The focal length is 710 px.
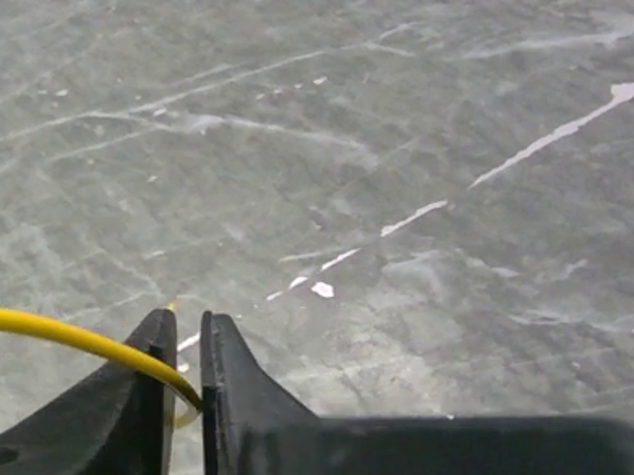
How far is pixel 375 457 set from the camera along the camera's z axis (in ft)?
0.110

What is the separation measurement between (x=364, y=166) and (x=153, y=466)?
0.210 m

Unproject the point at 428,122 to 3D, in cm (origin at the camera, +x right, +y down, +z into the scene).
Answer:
(4.8, -5.1, 32.5)

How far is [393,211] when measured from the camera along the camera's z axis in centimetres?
29.2

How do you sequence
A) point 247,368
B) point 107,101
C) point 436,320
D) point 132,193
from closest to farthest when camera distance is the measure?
point 247,368 < point 436,320 < point 132,193 < point 107,101

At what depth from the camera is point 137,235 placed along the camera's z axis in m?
0.300

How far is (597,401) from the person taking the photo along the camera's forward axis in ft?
0.760

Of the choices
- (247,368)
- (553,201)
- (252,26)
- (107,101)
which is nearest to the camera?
(247,368)

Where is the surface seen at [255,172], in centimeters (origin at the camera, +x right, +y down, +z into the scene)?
(-2.9, -2.9, 31.7)

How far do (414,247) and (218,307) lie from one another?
0.079 m

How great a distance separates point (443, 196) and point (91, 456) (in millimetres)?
240

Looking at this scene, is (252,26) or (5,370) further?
(252,26)

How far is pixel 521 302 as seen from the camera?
0.258 meters

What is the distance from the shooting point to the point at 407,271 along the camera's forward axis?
0.893 ft

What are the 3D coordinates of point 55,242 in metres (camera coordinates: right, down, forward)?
(-0.117, 0.002, 0.303)

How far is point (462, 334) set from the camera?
0.825 ft

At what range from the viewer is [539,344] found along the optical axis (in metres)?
0.247

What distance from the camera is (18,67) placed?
0.403 meters

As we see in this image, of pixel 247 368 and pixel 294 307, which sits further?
pixel 294 307

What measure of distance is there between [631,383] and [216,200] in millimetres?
172

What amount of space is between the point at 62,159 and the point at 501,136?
207 millimetres

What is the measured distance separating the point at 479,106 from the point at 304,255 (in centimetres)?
11.1

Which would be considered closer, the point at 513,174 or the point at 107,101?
the point at 513,174
